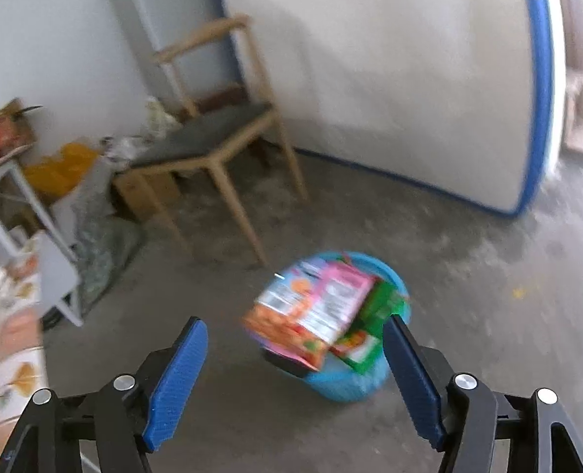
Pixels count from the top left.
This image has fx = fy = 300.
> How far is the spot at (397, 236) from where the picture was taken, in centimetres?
Depth: 87.3cm.
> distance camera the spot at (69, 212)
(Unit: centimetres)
Looks like 138.1cm.
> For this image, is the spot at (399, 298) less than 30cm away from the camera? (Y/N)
N.
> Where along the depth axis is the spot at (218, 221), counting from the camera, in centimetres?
Approximately 123.1cm.
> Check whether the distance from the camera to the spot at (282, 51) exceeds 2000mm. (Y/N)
N.
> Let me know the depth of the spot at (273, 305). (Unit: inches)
18.2in from the camera.
